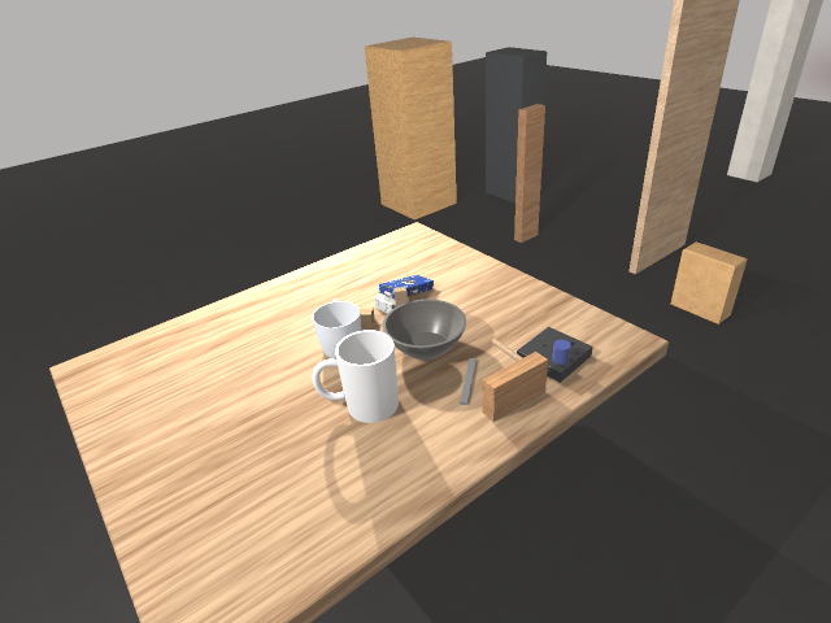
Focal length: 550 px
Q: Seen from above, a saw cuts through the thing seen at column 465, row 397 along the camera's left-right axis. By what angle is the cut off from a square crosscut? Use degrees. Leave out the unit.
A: 15
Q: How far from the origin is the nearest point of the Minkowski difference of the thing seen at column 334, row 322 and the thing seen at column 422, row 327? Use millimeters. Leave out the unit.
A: 35
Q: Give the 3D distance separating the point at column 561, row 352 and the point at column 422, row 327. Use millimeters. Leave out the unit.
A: 229
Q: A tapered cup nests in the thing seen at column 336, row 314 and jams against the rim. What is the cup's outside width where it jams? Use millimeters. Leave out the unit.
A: 70
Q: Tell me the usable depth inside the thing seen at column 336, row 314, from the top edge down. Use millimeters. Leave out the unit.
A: 59
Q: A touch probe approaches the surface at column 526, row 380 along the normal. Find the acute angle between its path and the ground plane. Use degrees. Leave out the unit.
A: 1
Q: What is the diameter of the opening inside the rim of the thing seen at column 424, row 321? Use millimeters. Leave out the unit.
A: 118
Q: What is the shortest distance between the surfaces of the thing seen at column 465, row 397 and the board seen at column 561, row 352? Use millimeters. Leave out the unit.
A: 59
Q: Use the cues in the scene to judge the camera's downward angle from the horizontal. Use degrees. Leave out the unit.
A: 34
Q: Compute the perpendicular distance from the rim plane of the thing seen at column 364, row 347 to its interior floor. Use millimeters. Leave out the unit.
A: 97
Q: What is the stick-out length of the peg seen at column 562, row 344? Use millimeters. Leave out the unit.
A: 27
